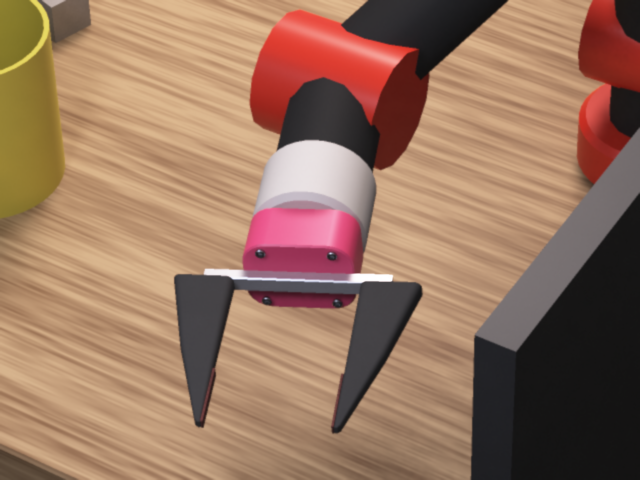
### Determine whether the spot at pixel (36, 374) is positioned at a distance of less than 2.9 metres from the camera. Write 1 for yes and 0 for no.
1

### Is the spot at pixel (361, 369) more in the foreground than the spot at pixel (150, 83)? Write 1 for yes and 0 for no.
1

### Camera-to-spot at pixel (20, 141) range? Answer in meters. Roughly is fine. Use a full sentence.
The distance from the camera to the spot at pixel (20, 141) is 1.5 metres.

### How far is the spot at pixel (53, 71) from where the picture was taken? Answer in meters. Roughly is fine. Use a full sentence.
The spot at pixel (53, 71) sits 1.5 metres from the camera.

